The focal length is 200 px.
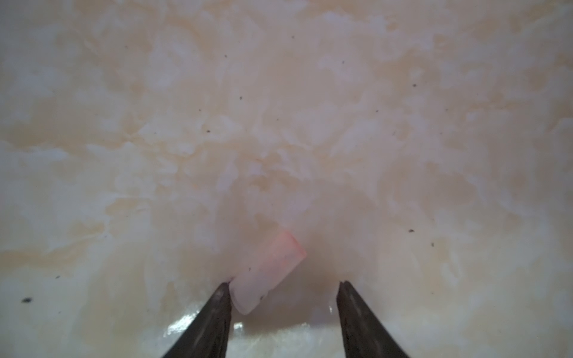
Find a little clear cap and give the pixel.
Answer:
[268, 272]

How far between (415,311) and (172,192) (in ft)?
0.456

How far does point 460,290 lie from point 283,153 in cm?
12.2

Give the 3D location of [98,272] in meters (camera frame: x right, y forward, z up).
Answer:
(-0.085, 0.092, -0.040)

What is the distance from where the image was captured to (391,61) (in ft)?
0.341

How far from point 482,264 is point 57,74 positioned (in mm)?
230

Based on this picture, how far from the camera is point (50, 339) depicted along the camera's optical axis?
0.090 metres

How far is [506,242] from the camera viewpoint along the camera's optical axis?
4.48 inches

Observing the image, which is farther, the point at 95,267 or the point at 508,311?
the point at 508,311

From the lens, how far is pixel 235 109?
9.6 cm

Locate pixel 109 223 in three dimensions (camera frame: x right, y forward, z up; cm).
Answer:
(-8.0, 9.2, -1.9)

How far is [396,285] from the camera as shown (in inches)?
4.23

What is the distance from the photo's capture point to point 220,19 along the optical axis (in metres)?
0.095

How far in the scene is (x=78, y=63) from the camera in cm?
8.9

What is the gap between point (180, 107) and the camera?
0.308 feet

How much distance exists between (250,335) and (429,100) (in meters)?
0.146
